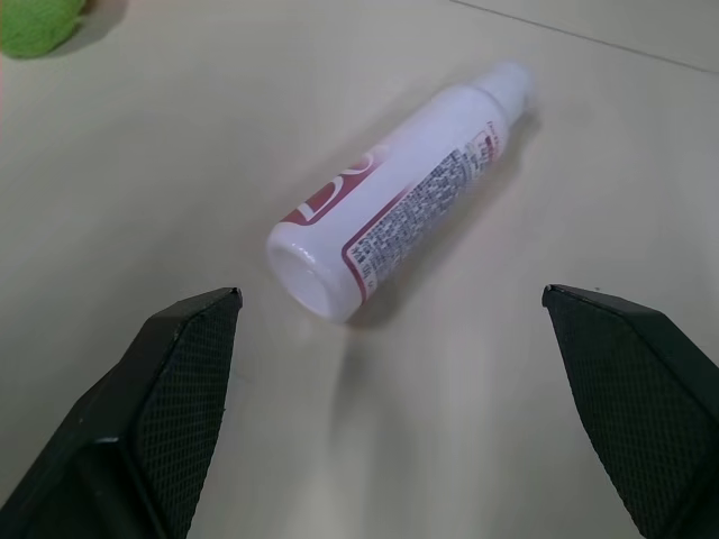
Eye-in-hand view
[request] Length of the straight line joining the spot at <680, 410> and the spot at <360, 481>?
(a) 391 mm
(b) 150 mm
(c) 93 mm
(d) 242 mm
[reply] (c) 93 mm
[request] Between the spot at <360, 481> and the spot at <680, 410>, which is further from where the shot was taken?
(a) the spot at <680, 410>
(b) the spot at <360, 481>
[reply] (b) the spot at <360, 481>
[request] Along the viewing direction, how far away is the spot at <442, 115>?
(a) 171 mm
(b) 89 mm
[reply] (a) 171 mm
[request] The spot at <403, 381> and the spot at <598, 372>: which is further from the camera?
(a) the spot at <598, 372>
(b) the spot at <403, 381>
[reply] (b) the spot at <403, 381>
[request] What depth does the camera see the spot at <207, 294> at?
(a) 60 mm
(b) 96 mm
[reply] (b) 96 mm
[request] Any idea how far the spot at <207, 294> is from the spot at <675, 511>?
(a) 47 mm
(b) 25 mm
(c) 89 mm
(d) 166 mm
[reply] (c) 89 mm
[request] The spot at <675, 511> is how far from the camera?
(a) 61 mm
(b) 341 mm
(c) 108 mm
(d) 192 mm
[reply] (a) 61 mm
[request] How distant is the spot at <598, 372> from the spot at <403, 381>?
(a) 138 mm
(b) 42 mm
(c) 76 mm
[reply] (c) 76 mm
